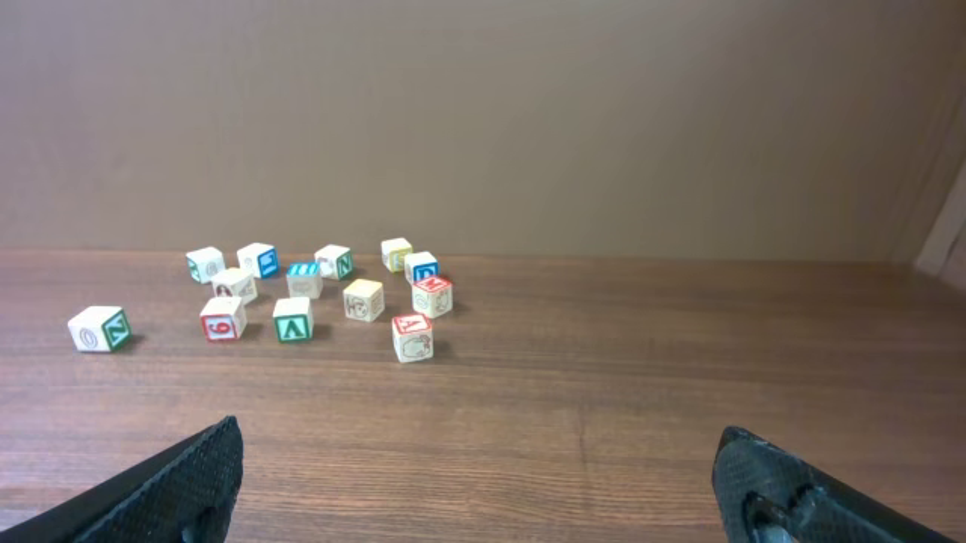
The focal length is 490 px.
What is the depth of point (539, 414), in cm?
37.2
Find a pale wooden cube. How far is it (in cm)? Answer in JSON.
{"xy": [364, 294], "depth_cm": 48.0}
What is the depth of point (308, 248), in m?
0.644
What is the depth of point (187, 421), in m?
0.361
